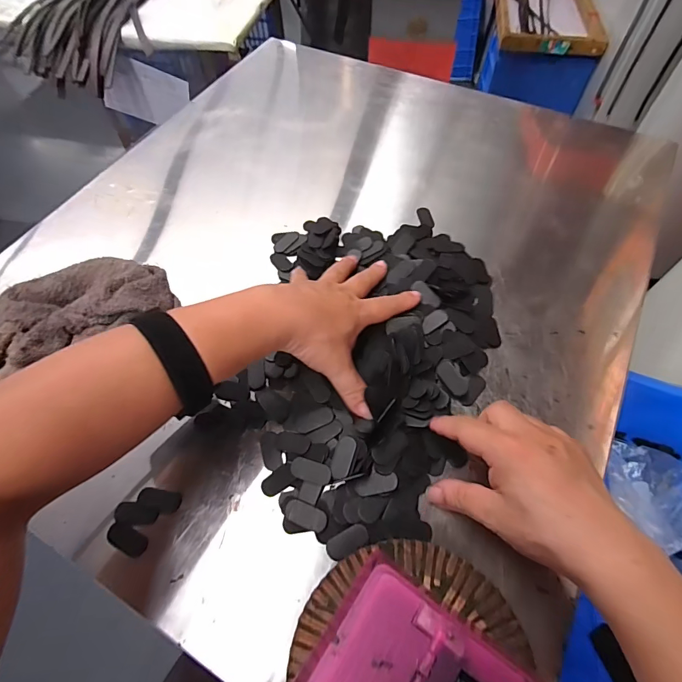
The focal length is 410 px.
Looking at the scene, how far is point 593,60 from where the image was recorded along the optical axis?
1.681 meters

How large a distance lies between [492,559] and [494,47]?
2.181 meters

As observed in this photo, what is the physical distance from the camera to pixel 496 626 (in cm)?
24.1

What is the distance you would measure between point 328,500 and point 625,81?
1.814 m

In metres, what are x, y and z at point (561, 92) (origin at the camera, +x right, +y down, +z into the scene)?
(0.979, -1.106, 1.811)

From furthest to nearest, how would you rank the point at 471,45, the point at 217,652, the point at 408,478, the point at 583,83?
the point at 471,45 > the point at 583,83 > the point at 217,652 > the point at 408,478

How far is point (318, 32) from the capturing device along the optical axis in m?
1.381

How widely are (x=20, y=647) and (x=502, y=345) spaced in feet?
1.530

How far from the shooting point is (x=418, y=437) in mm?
338

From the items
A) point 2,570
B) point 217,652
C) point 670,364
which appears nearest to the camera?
point 2,570

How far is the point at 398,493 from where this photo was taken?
1.036 feet

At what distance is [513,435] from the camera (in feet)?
0.936

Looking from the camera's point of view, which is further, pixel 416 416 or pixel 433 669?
pixel 416 416

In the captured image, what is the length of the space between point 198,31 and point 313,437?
963mm

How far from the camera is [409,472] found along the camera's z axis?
32.3 centimetres

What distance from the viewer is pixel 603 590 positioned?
22.8 centimetres

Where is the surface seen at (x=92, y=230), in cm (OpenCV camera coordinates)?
(-29.9, -13.3, 49.0)

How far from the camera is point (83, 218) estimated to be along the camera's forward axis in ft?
1.670

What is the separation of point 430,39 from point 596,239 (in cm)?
63.4

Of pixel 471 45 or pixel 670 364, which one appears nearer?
pixel 670 364

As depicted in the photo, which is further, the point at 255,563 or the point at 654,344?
the point at 654,344

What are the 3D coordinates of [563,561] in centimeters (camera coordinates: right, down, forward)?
(13.3, 13.1, 24.3)

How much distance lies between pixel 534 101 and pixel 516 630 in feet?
7.248
